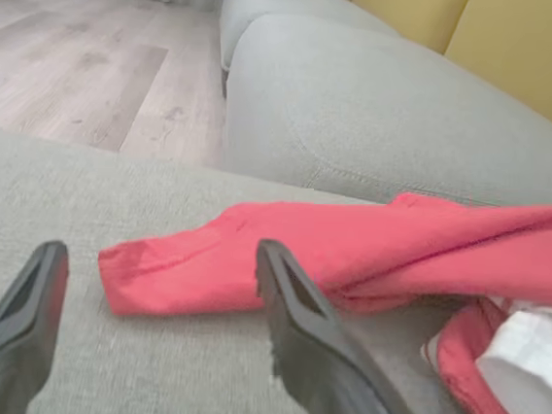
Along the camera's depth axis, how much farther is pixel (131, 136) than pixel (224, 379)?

107 cm.

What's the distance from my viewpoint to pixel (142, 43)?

217 cm.

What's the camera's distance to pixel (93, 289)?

22 cm.

